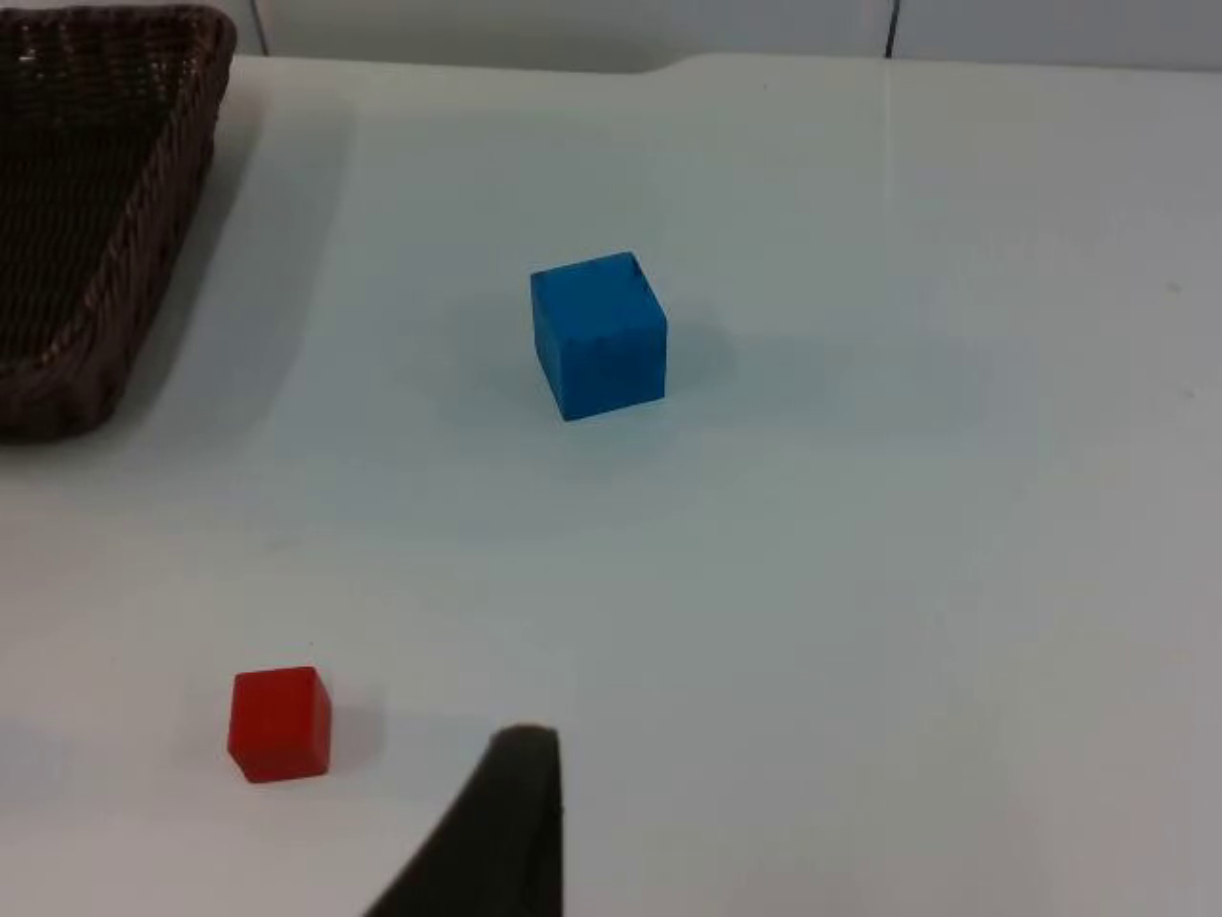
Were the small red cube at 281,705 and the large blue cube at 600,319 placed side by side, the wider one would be the large blue cube.
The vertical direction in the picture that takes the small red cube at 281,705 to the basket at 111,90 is up.
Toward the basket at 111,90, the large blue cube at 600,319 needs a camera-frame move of 275 mm left, 151 mm up and 160 mm forward.
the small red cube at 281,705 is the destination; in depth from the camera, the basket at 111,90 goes closer
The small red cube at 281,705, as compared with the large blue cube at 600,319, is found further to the left in the image.
